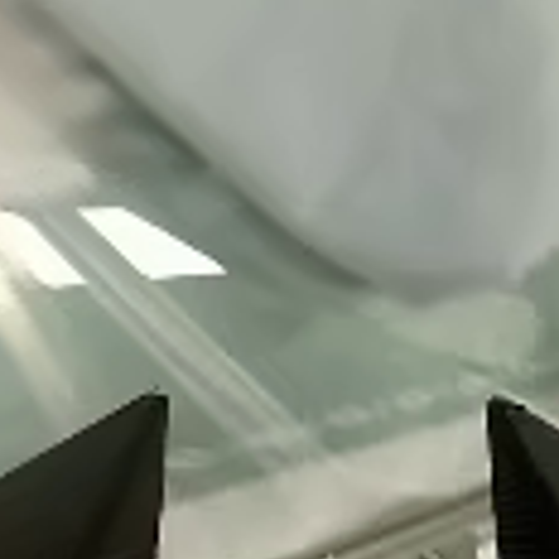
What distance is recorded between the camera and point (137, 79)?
268 millimetres

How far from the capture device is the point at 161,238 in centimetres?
29.9

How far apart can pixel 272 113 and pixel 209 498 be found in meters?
0.137

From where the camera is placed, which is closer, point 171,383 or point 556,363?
point 171,383

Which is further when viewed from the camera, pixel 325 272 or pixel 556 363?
pixel 556 363

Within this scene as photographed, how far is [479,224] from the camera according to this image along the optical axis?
386 millimetres

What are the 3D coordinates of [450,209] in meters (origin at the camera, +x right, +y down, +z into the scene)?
(0.055, -0.023, 0.371)

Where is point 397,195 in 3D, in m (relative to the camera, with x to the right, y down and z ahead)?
(0.036, -0.026, 0.349)

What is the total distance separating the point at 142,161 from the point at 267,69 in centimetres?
4.0

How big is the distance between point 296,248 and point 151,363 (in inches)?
2.07

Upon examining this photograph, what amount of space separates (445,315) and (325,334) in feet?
0.191

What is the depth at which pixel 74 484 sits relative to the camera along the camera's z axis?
95mm

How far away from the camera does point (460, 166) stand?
1.188 feet

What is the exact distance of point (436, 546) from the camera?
0.498 m

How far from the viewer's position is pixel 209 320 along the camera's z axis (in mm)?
327

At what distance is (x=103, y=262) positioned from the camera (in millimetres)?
291

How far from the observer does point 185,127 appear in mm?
284

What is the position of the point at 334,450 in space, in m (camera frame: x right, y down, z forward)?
(0.019, 0.060, 0.406)

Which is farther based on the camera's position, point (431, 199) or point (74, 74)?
point (431, 199)

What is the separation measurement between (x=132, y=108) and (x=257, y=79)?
36 millimetres

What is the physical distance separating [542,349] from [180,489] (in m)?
0.173
